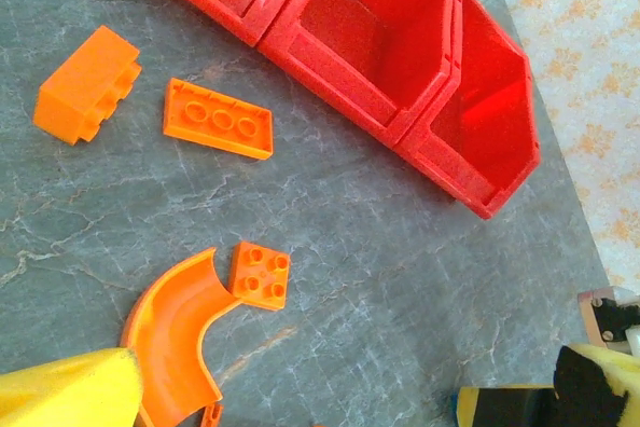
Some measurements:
Input: Hey, quick one: is the orange block @ (x=86, y=83) or the small square brick @ (x=260, y=274) closer to the gripper's fingertips?
Output: The small square brick
Input: In this photo, which way must the orange arch travel vertically to reach the orange block @ (x=86, y=83): up or down?
Output: Up
Input: If you had to move the flat plate @ (x=217, y=119) by hand to line it up with the gripper, which sideways direction in the image would you move it?
Output: Right
Input: In which horizontal direction in the image should the gripper be moved to increase its clearance from the orange arch?
Output: Right
Input: Which vertical direction in the image leads the gripper away from the flat plate @ (x=217, y=119)?
Output: Down
